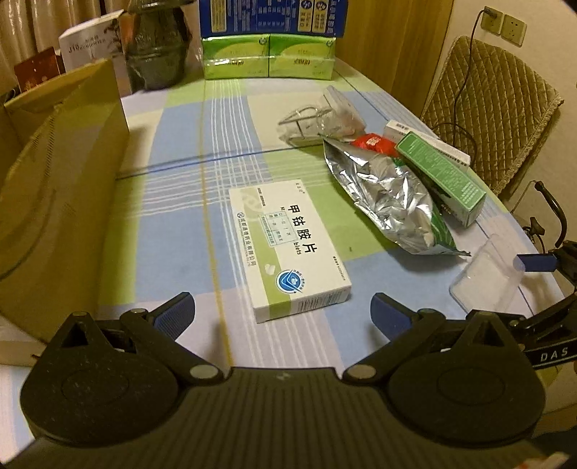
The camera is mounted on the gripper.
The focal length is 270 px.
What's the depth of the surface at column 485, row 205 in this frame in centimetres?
28.8 centimeters.
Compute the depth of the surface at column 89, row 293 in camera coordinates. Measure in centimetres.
17.3 centimeters.
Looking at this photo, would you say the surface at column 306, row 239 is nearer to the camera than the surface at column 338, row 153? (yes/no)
Yes.
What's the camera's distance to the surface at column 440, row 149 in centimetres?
29.6 centimeters.
